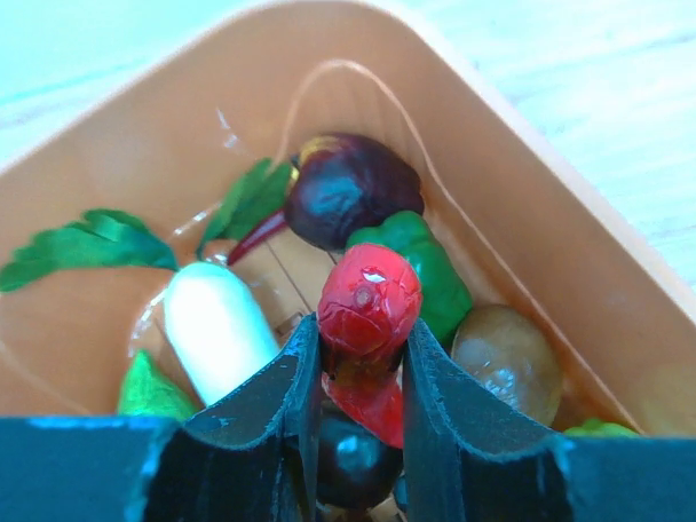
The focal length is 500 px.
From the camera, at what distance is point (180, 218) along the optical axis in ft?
1.05

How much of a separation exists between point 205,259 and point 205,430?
290mm

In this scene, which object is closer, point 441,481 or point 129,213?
point 441,481

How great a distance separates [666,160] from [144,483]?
39.5 cm

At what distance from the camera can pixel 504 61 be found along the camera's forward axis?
39.2cm

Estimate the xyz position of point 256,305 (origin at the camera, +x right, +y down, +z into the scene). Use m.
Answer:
(-0.058, 0.028, 0.318)

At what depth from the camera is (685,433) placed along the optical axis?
0.627 feet

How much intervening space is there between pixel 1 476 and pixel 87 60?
55.1 centimetres

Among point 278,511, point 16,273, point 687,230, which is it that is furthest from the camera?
point 687,230

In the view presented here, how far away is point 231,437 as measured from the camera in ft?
0.22

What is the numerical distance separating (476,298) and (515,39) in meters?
0.23

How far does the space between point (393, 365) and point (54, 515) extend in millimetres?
108

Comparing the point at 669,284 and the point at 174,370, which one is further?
the point at 174,370

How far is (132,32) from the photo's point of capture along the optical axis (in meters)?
0.47

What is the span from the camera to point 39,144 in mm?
234

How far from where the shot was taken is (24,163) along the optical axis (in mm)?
237

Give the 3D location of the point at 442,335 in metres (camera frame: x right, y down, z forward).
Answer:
(0.050, 0.039, 0.257)

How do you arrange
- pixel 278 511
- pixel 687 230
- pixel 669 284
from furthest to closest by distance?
pixel 687 230 > pixel 669 284 > pixel 278 511

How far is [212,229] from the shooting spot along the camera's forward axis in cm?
32.7

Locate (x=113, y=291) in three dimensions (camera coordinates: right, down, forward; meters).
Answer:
(-0.149, 0.019, 0.321)

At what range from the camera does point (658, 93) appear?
1.161 ft

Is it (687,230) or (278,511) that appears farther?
(687,230)

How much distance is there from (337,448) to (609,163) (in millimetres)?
273
